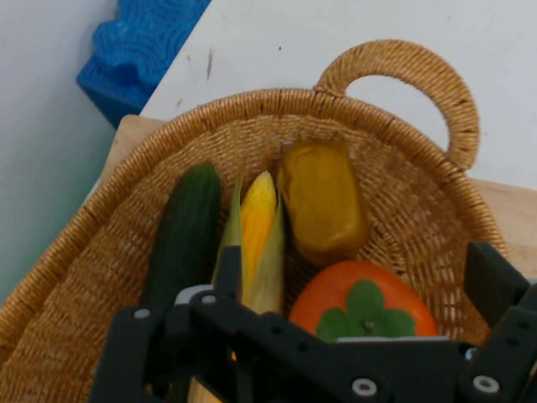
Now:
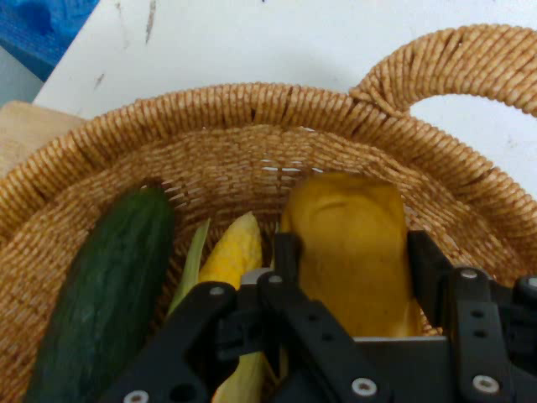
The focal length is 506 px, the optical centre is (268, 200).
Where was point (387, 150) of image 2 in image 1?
[340, 120]
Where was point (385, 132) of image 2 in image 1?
[335, 107]
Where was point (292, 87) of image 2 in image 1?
[281, 89]
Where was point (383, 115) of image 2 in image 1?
[332, 97]
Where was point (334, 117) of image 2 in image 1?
[306, 103]
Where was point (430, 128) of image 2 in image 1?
[358, 101]
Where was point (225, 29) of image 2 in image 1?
[239, 75]
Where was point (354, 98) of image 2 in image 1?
[315, 90]
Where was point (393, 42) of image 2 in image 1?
hidden
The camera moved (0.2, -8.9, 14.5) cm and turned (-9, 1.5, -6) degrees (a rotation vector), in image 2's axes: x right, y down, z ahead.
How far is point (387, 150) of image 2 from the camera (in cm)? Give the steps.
Same point in image 1: (340, 120)
Lens distortion: small
Corrected for the turn = (340, 120) rotated by (9, -1.5, 6) degrees = (341, 44)
Disparity in y = 44 − 150 = -106 px
Pixels from centre = 44 − 200 = -156 px
Depth = (focal length × move down − pixels from centre × move ahead) / disparity = (506 × (-8.9) − (-156) × 14.5) / (-106) = (-4503.4 − (-2262)) / (-106) = -2241.4 / (-106) = 21.1 cm
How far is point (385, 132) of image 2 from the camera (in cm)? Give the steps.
Same point in image 1: (335, 107)
Lens distortion: small
Corrected for the turn = (335, 107) rotated by (9, -1.5, 6) degrees = (338, 30)
Disparity in y = 30 − 132 = -102 px
Pixels from centre = 30 − 200 = -170 px
Depth = (focal length × move down − pixels from centre × move ahead) / disparity = (506 × (-8.9) − (-170) × 14.5) / (-102) = (-4503.4 − (-2465)) / (-102) = -2038.4 / (-102) = 20.0 cm
